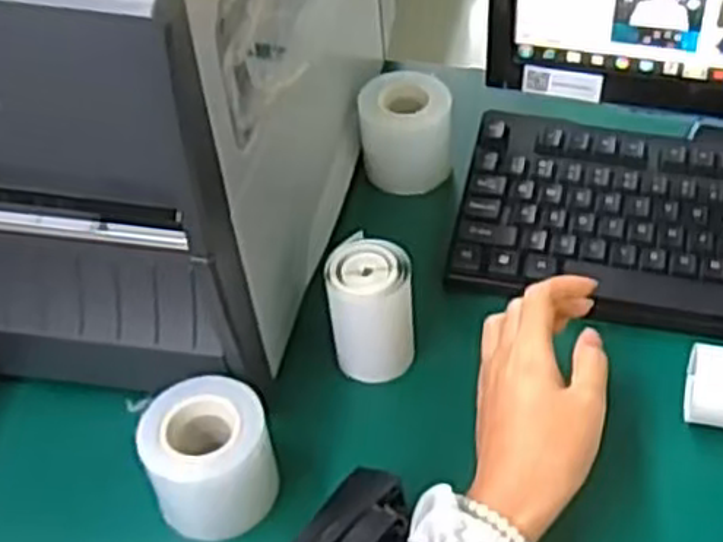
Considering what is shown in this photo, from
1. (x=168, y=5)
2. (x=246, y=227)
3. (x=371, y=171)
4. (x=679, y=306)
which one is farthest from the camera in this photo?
(x=371, y=171)

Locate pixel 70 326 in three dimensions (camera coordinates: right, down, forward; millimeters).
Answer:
(-149, 29, 537)

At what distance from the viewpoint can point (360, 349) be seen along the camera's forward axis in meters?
0.559

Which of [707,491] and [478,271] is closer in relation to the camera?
[707,491]

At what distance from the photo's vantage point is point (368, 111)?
2.180 feet

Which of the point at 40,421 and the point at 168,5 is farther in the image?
the point at 40,421

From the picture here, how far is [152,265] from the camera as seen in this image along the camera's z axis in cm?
51.2

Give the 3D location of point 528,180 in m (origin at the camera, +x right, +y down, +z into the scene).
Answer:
(0.110, -0.060, 0.630)

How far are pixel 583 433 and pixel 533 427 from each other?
25mm

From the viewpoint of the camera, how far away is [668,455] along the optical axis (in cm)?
52.6

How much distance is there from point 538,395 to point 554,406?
0.033ft

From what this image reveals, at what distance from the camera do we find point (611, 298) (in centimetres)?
56.3

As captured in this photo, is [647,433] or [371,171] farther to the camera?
[371,171]

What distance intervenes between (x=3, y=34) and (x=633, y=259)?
375mm

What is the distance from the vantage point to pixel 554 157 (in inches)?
25.14

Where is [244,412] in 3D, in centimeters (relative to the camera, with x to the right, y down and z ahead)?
(-5.6, 7.0, 49.6)

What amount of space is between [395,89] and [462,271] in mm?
143

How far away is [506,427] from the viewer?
479mm

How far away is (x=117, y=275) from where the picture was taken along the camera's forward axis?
1.703 ft

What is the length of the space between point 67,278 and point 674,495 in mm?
340

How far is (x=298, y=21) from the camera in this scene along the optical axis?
53.4 centimetres

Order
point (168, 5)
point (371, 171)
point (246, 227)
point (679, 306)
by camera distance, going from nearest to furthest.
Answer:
point (168, 5) < point (246, 227) < point (679, 306) < point (371, 171)

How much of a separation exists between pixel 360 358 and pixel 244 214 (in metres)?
0.118
